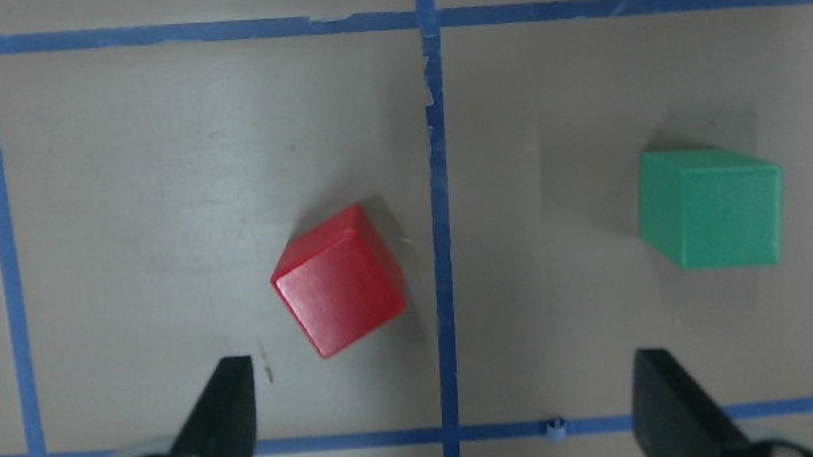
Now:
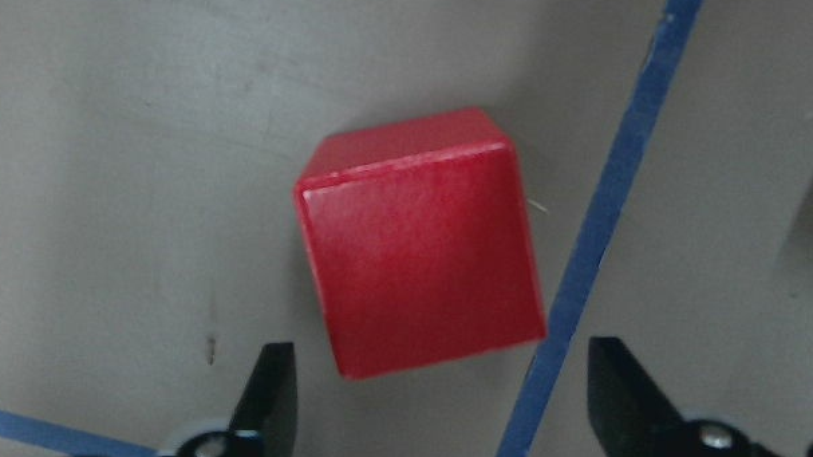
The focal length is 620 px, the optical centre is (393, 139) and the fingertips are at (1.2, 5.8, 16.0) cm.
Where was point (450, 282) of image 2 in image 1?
[350, 296]
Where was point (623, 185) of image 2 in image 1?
[444, 214]
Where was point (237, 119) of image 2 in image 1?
[241, 251]
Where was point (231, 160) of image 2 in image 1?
[245, 272]
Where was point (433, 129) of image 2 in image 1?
[330, 226]
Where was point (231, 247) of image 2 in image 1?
[261, 317]
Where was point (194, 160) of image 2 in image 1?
[227, 279]
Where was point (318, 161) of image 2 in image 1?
[280, 263]
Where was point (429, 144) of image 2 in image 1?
[325, 237]
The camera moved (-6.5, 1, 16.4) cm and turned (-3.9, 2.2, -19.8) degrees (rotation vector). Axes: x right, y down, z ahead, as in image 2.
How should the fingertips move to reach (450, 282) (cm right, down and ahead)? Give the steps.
Same point in image 1: (350, 296)
Lens distortion: small
Without the rotation = (350, 296) rotated by (3.9, -2.2, 19.8) degrees = (284, 226)
Parallax in x = 284 - 450 = -166 px
Pixels from centre = 284 - 393 = -109 px
Depth = (focal length * move right - pixels from centre * move ahead) / parallax = (620 * (-6.5) - (-109) * 16.4) / (-166) = (-4030 - (-1787.6)) / (-166) = -2242.4 / (-166) = 13.5 cm
Right of the camera = (x - centre x) * depth / focal length = (450 - 393) * 13.5 / 620 = 1.2 cm
Down from the camera = (y - centre y) * depth / focal length = (282 - 139) * 13.5 / 620 = 3.1 cm
Offset = (right, down, depth) - fingertips = (1.2, 3.1, 13.5) - (1.2, 5.8, 16.0) = (0.0, -2.7, -2.5) cm
Between the fingers? no
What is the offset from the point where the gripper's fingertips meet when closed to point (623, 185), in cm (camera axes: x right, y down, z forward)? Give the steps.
Same point in image 1: (444, 214)
Lens distortion: small
Without the rotation = (444, 214) rotated by (3.9, -2.2, 19.8) degrees = (399, 181)
Parallax in x = 399 - 623 = -224 px
Pixels from centre = 399 - 393 = 6 px
Depth = (focal length * move right - pixels from centre * move ahead) / parallax = (620 * (-6.5) - 6 * 16.4) / (-224) = (-4030 - 98.4) / (-224) = -4128.4 / (-224) = 18.4 cm
Right of the camera = (x - centre x) * depth / focal length = (623 - 393) * 18.4 / 620 = 6.8 cm
Down from the camera = (y - centre y) * depth / focal length = (185 - 139) * 18.4 / 620 = 1.4 cm
Offset = (right, down, depth) - fingertips = (6.8, 1.4, 18.4) - (1.2, 5.8, 16.0) = (5.6, -4.4, 2.4) cm
Between the fingers? no
